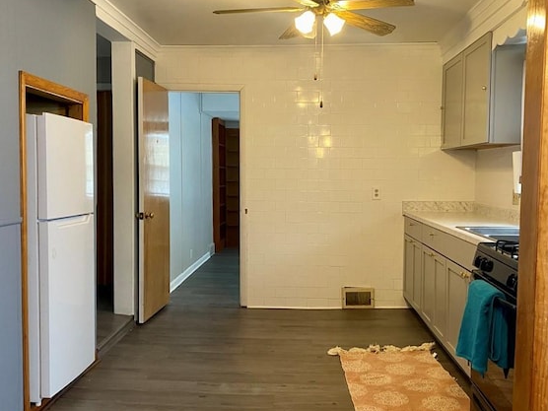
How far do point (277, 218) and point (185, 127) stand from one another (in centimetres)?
225

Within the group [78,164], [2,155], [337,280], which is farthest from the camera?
[337,280]

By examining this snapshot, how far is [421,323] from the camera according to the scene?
4187mm

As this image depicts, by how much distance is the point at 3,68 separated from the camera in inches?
88.7

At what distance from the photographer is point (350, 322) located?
424 cm

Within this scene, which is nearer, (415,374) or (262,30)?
(415,374)

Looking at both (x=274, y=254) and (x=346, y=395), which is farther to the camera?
(x=274, y=254)

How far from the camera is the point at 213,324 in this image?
13.7 feet

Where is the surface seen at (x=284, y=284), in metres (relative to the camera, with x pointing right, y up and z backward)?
(0.10, -0.78, -4.73)

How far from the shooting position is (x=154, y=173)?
4.32 metres

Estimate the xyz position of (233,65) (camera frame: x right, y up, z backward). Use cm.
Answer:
(-40, 136, -463)

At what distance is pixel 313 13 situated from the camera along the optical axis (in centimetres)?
290

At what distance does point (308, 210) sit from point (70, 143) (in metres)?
2.52

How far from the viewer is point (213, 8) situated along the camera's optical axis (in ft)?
11.5

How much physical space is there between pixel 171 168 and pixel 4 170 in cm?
328

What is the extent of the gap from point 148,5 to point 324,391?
9.61 ft

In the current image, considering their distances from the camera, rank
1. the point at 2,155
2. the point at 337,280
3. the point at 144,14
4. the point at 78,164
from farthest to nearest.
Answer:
the point at 337,280 → the point at 144,14 → the point at 78,164 → the point at 2,155

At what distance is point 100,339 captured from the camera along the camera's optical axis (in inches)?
140

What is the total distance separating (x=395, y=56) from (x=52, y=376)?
12.7ft

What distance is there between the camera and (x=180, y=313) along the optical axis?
14.7 feet

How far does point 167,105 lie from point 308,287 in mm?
2257

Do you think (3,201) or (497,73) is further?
(497,73)

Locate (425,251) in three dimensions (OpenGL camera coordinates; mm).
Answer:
(1219, -373, -3838)
